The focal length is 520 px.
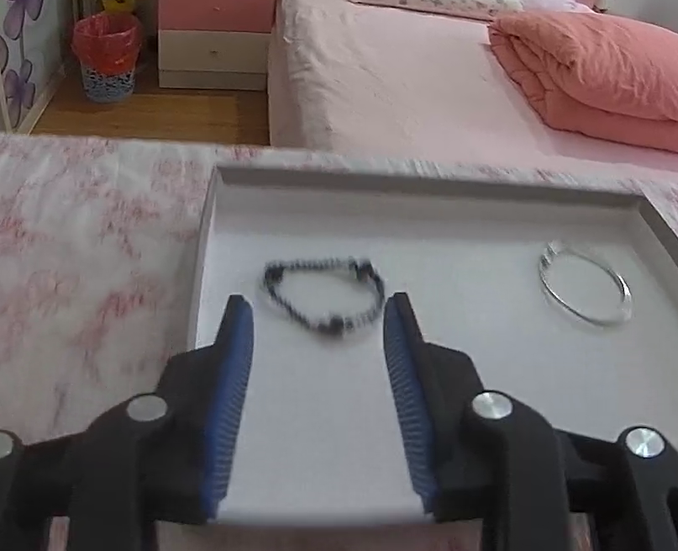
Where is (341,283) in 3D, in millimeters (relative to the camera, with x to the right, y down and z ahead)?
(1, 4, 295)

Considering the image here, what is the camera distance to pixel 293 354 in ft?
0.84

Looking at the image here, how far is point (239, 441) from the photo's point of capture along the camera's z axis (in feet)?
0.72

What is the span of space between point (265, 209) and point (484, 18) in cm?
169.1

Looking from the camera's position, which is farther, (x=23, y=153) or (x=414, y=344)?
(x=23, y=153)

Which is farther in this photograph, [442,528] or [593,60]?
[593,60]

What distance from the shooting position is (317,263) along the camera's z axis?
0.30m

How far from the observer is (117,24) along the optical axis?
1647mm

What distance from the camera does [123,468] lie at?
68 millimetres

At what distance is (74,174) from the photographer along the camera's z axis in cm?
32.4

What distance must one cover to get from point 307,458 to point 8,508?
172mm

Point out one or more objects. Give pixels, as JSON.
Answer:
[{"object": "black bead bracelet", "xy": [321, 296]}, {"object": "silver bangle", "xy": [585, 294]}]

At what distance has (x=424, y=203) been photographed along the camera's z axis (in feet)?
1.10

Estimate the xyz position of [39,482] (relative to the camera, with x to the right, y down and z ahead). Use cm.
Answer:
(-4.6, 3.5, 6.8)

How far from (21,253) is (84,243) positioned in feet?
0.13

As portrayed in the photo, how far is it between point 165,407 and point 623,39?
4.621ft

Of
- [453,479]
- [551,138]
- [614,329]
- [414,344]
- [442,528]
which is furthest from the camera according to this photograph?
[551,138]

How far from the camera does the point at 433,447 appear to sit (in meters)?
0.08
